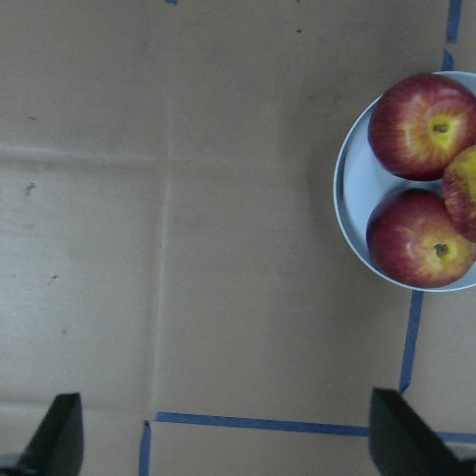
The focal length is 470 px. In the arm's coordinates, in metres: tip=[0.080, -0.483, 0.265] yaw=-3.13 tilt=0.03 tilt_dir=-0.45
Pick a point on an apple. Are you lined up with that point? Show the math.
Apple: at (426, 119)
Going straight down, the gripper lands at: (211, 273)
Error right in the picture ≈ 0.150 m
Error up in the picture ≈ 0.120 m
Picture right, in the arm's axes = (cos(yaw), sin(yaw)) = (cos(-3.13), sin(-3.13)) = (-1.000, -0.012)
Picture up, in the arm's axes = (-sin(yaw), cos(yaw)) = (0.012, -1.000)
Move = error right × picture right + error up × picture up = 0.150 × (-1.000, -0.012) + 0.120 × (0.012, -1.000) = (-0.149, -0.122) m
Goal = tip + move = (0.080, -0.483) + (-0.149, -0.122) = (-0.069, -0.605) m
Distance to move = √((-0.149)² + (-0.122)²) = 0.193 m
Lined up (within 0.02 m)? 0.193 ≥ 0.02, so no
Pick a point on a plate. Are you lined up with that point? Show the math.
Plate: at (361, 181)
Going straight down, the gripper lands at: (211, 273)
Error right in the picture ≈ 0.129 m
Error up in the picture ≈ 0.080 m
Picture right, in the arm's axes = (cos(yaw), sin(yaw)) = (cos(-3.13), sin(-3.13)) = (-1.000, -0.012)
Picture up, in the arm's axes = (-sin(yaw), cos(yaw)) = (0.012, -1.000)
Move = error right × picture right + error up × picture up = 0.129 × (-1.000, -0.012) + 0.080 × (0.012, -1.000) = (-0.128, -0.082) m
Goal = tip + move = (0.080, -0.483) + (-0.128, -0.082) = (-0.048, -0.565) m
Distance to move = √((-0.128)² + (-0.082)²) = 0.152 m
Lined up (within 0.02 m)? 0.152 ≥ 0.02, so no
